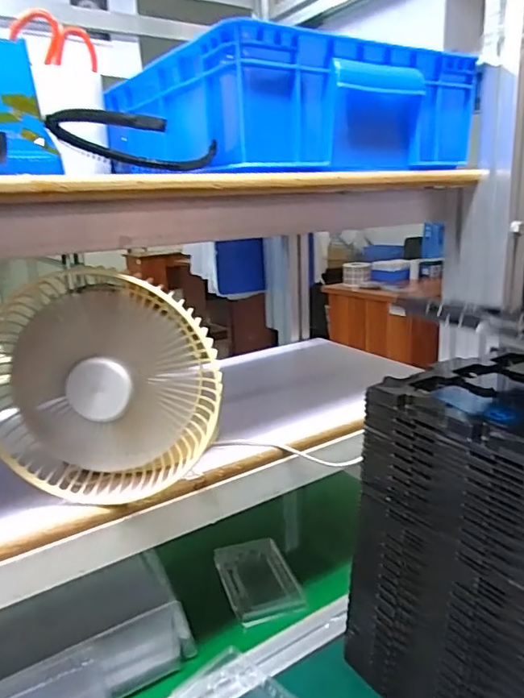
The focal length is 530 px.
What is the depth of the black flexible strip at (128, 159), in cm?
42.6
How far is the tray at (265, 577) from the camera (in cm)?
68.2
